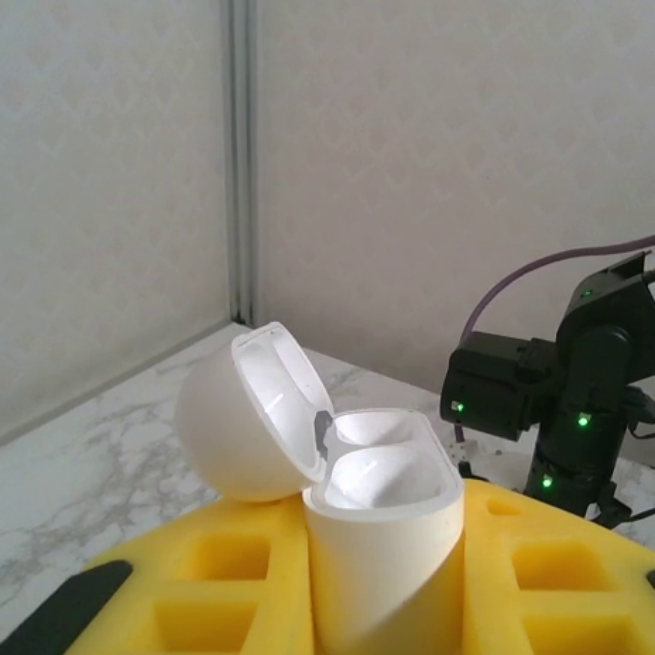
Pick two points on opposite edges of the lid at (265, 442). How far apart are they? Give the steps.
Physical span ~ 2.0 cm
Edges: (222, 350), (290, 494)
Span in pixels = sqrt((290 - 222)**2 + (494 - 350)**2) = 159 px
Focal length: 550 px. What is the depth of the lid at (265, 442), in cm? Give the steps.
Distance from the camera = focal length * physical span / span in pixels = 550 * 2.0 / 159 = 6.9 cm
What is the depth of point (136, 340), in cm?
75.1
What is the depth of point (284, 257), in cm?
86.7
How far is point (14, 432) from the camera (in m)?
0.60
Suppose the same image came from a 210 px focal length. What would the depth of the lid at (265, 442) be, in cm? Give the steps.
Distance from the camera = focal length * physical span / span in pixels = 210 * 2.0 / 159 = 2.6 cm
